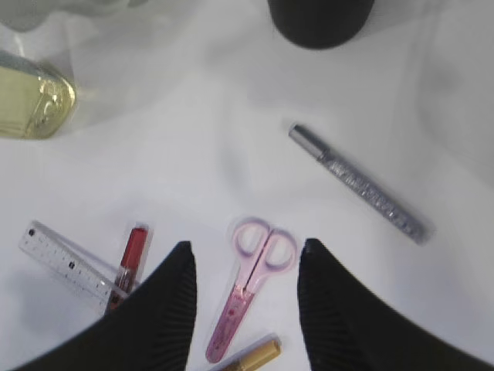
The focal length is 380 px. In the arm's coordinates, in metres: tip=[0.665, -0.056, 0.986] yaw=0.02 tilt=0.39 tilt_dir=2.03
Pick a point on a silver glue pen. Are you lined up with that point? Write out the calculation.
Silver glue pen: at (356, 185)
Where the gripper would land: (280, 184)
Error right in the image ≈ 0.058 m
Error up in the image ≈ 0.002 m
Image right, in the arm's axes = (cos(yaw), sin(yaw)) = (cos(0.02), sin(0.02)) = (1.000, 0.020)
Image up, in the arm's axes = (-sin(yaw), cos(yaw)) = (-0.020, 1.000)
Move = error right × image right + error up × image up = 0.058 × (1.000, 0.020) + 0.002 × (-0.020, 1.000) = (0.058, 0.003) m
New position = tip + move = (0.665, -0.056) + (0.058, 0.003) = (0.723, -0.053) m
Distance to move = √(0.058² + 0.003²) = 0.058 m
Lined up (within 0.02 m)? 0.058 ≥ 0.02, so no
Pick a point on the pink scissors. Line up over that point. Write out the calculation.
Pink scissors: at (251, 290)
Where the gripper would land: (280, 184)
Error right in the image ≈ -0.024 m
Error up in the image ≈ -0.085 m
Image right, in the arm's axes = (cos(yaw), sin(yaw)) = (cos(0.02), sin(0.02)) = (1.000, 0.020)
Image up, in the arm's axes = (-sin(yaw), cos(yaw)) = (-0.020, 1.000)
Move = error right × image right + error up × image up = -0.024 × (1.000, 0.020) + (-0.085) × (-0.020, 1.000) = (-0.022, -0.085) m
New position = tip + move = (0.665, -0.056) + (-0.022, -0.085) = (0.643, -0.141) m
Distance to move = √((-0.022)² + (-0.085)²) = 0.088 m
Lined up before moving (within 0.02 m)? 0.088 ≥ 0.02, so no
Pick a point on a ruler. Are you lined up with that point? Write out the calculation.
Ruler: at (68, 265)
Where the gripper would land: (280, 184)
Error right in the image ≈ -0.183 m
Error up in the image ≈ -0.071 m
Image right, in the arm's axes = (cos(yaw), sin(yaw)) = (cos(0.02), sin(0.02)) = (1.000, 0.020)
Image up, in the arm's axes = (-sin(yaw), cos(yaw)) = (-0.020, 1.000)
Move = error right × image right + error up × image up = -0.183 × (1.000, 0.020) + (-0.071) × (-0.020, 1.000) = (-0.182, -0.075) m
New position = tip + move = (0.665, -0.056) + (-0.182, -0.075) = (0.483, -0.131) m
Distance to move = √((-0.182)² + (-0.075)²) = 0.197 m
Lined up (within 0.02 m)? 0.197 ≥ 0.02, so no
